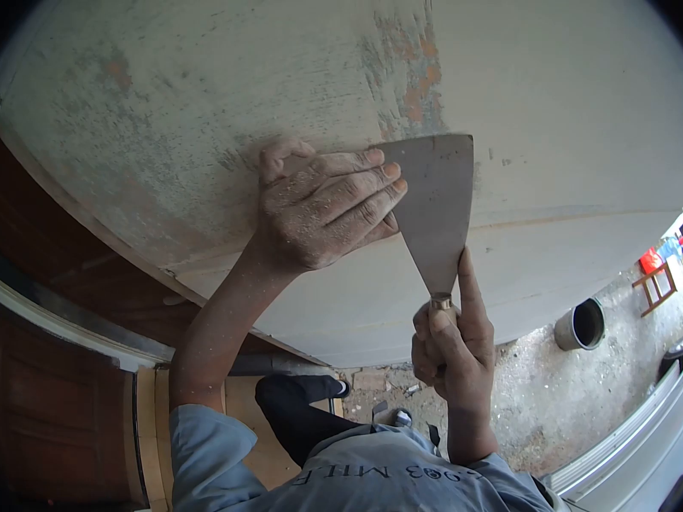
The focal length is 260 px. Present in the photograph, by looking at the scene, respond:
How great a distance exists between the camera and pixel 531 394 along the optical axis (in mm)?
1074

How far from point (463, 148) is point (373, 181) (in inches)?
2.78

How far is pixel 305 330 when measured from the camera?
0.59 m

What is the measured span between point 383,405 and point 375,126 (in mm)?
676

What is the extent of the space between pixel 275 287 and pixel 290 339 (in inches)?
18.16

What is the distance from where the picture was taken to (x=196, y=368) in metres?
0.24

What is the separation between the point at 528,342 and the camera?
48.88 inches

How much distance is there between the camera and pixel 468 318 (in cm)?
18.9

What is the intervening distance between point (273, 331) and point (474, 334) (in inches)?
19.15

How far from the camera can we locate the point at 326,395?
860mm

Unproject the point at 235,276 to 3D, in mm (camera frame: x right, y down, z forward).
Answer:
(-95, 18, 220)

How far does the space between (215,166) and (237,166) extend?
1.7 cm

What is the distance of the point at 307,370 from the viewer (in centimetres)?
123.7

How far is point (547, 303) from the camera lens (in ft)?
3.72

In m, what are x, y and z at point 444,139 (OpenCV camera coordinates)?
(0.070, -0.080, 0.157)

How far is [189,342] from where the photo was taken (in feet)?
0.78

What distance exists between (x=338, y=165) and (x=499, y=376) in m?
1.56

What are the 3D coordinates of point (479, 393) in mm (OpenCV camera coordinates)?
(113, 112, 172)
